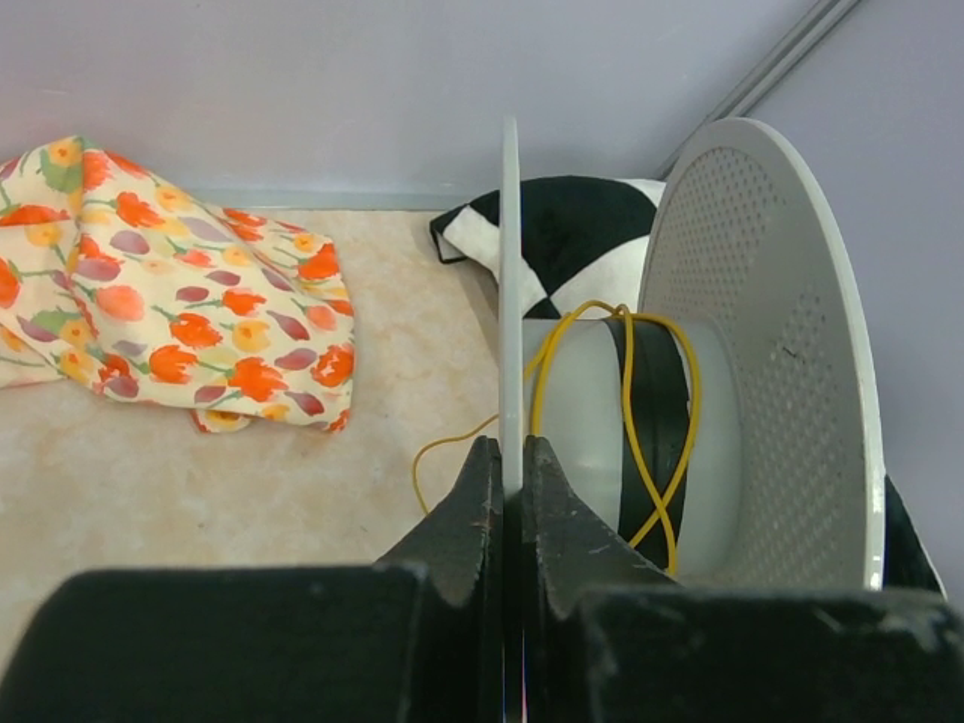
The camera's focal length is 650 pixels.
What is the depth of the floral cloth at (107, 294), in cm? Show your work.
True size ≈ 18.2 cm
Opposite edges: (94, 392), (127, 161)
Size in pixels = sqrt((127 - 94)^2 + (392 - 161)^2) = 233 px
Distance from the camera = focal length * true size / size in pixels = 650 * 18.2 / 233 = 50.8 cm
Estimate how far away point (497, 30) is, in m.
0.63
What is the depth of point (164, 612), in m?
0.03
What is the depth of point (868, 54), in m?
0.75
